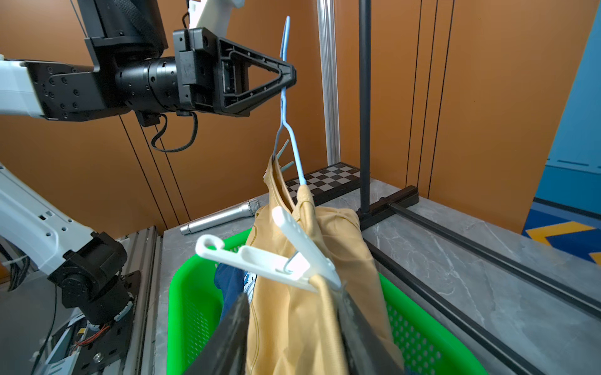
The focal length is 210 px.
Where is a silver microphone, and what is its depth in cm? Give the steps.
Position in the image: (245, 210)
Edges: (181, 233), (259, 204)
Apparent size = sqrt((259 - 181)^2 + (233 - 204)^2) = 83 px
Actual size: about 23.3 cm
Distance from the camera = focal length * actual size / apparent size = 210 * 23.3 / 83 = 59.0 cm
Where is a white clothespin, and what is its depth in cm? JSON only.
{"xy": [318, 266], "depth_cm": 9.5}
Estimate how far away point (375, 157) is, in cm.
75.8
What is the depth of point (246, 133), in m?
0.740
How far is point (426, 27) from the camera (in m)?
0.505
